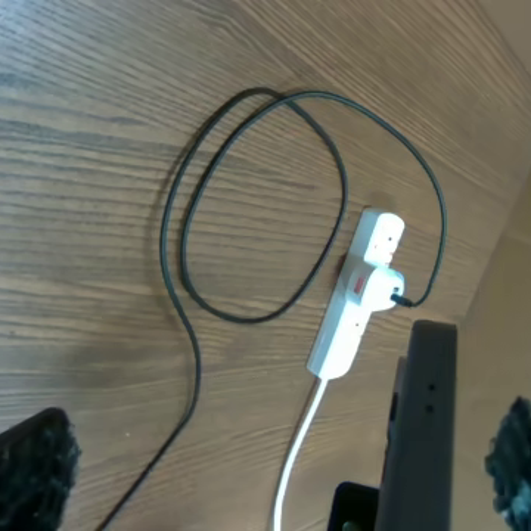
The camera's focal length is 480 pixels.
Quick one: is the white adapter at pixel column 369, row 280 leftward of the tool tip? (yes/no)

No

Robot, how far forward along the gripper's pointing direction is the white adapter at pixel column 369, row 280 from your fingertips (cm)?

38.0

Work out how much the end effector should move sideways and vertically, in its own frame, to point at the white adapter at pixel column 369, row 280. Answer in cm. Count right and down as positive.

8.0, 16.6

